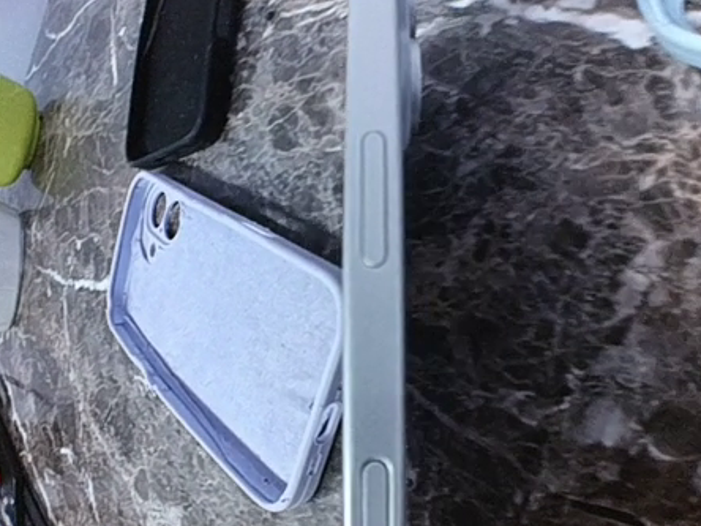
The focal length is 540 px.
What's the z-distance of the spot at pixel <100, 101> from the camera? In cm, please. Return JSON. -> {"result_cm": 31.7}
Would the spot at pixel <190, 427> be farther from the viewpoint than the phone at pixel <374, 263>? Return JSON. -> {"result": true}
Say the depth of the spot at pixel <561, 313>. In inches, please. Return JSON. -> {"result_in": 4.2}
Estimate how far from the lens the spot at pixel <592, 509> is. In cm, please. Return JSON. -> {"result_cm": 9.6}
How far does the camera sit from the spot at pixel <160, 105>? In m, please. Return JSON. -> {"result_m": 0.237}
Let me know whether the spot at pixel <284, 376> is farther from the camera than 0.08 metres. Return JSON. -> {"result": true}
